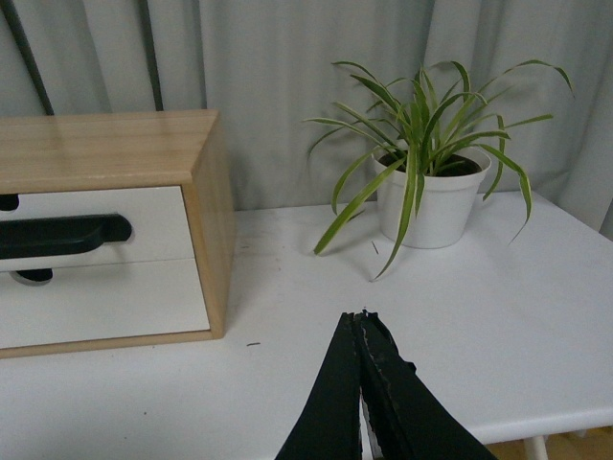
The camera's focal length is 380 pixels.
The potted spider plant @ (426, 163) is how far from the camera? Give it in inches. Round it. Roughly 23 in from the viewpoint.
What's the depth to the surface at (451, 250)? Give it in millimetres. The depth is 605 mm.
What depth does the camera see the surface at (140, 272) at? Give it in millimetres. It's about 387 mm away.
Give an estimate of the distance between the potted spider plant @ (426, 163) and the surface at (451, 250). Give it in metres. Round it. That's roughly 0.14 m.
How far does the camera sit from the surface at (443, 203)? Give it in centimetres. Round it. Estimated at 56 cm.
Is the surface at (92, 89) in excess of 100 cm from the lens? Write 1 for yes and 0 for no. 0
